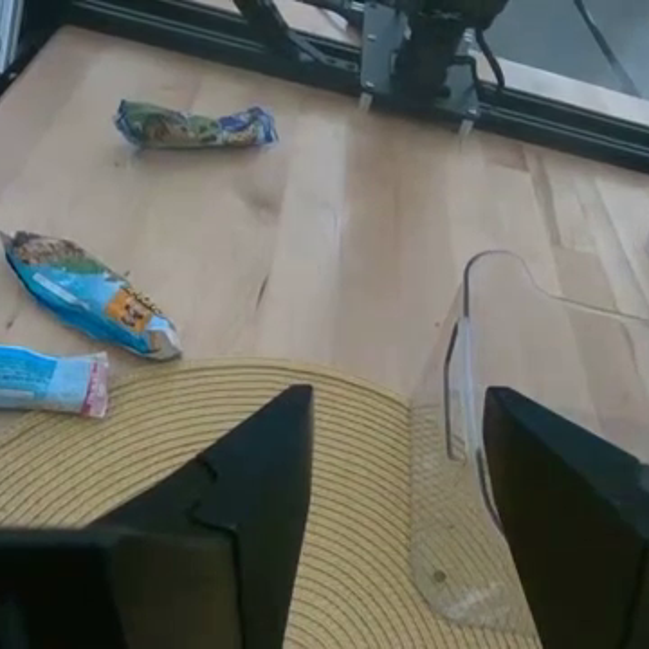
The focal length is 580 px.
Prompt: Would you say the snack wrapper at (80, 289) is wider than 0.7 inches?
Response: Yep.

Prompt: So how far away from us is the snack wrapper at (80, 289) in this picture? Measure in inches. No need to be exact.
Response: 13

